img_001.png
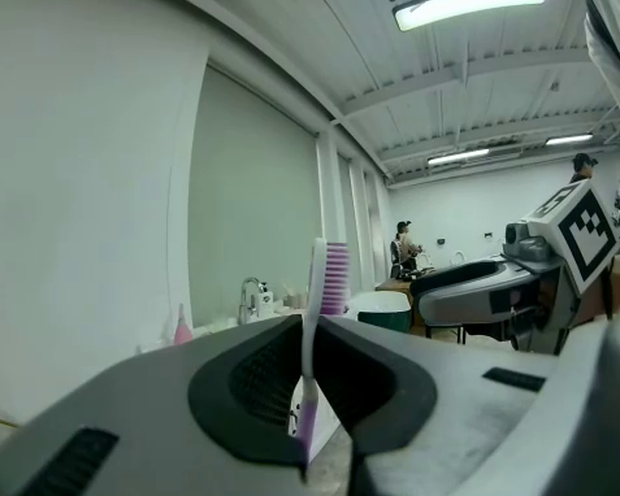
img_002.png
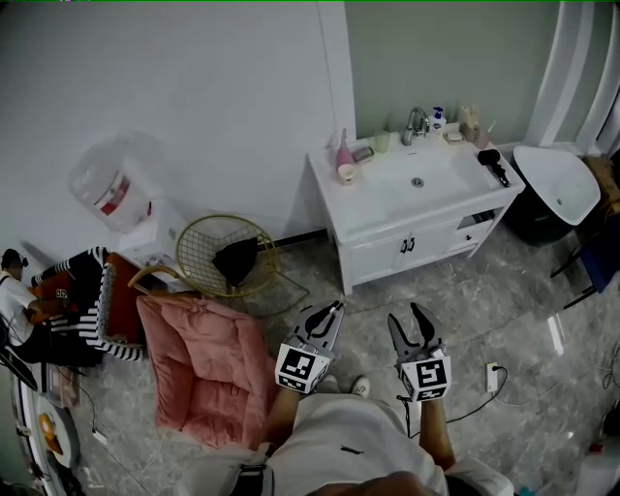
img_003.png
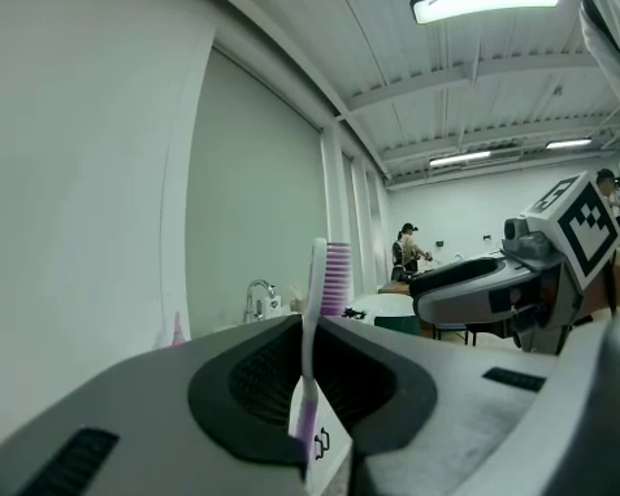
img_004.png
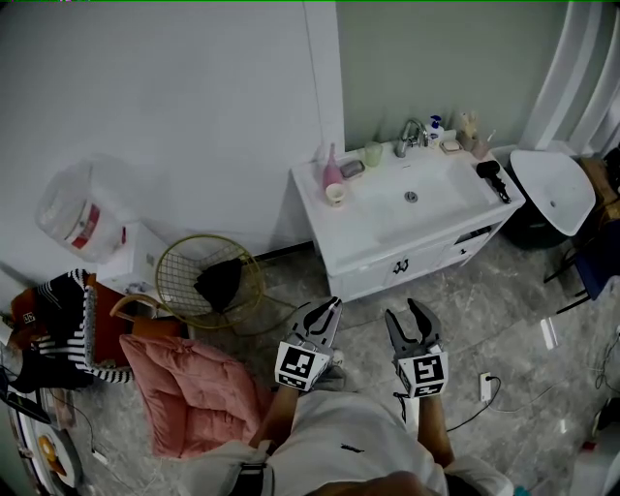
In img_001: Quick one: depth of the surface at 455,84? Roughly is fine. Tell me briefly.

Close to 134 cm.

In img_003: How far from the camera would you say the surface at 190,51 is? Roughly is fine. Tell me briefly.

It's 58 cm away.

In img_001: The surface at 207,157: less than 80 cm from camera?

no

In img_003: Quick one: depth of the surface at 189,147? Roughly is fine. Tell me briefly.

Close to 68 cm.

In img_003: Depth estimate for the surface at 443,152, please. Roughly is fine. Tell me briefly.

The depth is 296 cm.

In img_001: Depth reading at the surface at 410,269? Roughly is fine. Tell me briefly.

Somewhere near 306 cm.

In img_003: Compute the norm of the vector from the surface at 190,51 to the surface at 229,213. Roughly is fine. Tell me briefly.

Somewhere around 90 cm.

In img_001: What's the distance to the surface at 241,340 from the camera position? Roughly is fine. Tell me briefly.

Approximately 8 cm.

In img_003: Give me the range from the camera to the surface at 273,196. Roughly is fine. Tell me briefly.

134 cm, roughly.

